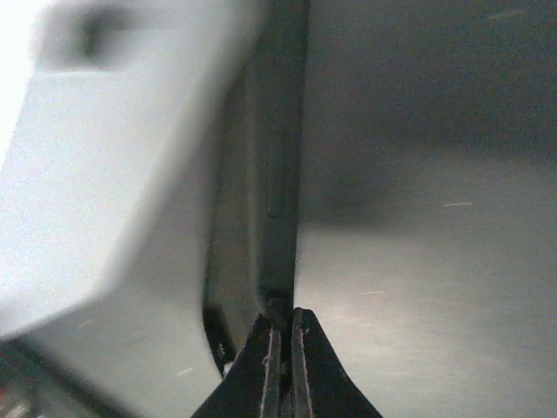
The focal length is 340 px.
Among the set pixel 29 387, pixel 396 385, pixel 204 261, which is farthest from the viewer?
pixel 29 387

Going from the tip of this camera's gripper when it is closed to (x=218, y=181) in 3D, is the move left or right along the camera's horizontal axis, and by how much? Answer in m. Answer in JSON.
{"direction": "left", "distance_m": 0.039}

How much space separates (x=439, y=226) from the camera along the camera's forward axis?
167 millimetres

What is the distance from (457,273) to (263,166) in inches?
4.58

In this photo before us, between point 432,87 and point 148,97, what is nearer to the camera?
point 432,87

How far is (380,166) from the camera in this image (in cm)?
17.7

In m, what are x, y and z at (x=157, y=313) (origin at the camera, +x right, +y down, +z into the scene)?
(-0.095, 0.083, 0.273)

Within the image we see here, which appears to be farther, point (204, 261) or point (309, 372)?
point (204, 261)

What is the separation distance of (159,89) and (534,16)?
7.96 inches

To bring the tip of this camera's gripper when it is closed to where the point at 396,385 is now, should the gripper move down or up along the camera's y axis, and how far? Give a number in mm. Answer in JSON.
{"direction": "down", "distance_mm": 64}

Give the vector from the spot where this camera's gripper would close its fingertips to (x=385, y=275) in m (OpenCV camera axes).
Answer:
(0.057, 0.002, 0.087)

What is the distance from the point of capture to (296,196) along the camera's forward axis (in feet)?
0.65

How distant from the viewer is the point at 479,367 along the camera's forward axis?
16.7cm

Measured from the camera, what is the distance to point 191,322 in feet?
0.84

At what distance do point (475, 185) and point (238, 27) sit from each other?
0.15 meters

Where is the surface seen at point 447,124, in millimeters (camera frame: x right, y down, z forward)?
(82, -40, 160)

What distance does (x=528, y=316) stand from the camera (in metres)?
0.15

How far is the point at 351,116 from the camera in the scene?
0.591 feet

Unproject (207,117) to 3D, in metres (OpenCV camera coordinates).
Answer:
(-0.043, -0.058, 0.215)

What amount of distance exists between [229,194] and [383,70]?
0.366 ft

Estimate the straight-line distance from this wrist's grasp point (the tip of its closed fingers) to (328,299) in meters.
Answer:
0.11

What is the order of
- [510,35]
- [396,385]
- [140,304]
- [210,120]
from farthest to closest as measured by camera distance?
[140,304], [210,120], [396,385], [510,35]

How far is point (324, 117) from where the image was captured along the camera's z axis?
0.19 m

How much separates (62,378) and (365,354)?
338mm

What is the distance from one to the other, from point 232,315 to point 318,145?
127 millimetres

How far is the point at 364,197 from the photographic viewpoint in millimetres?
183
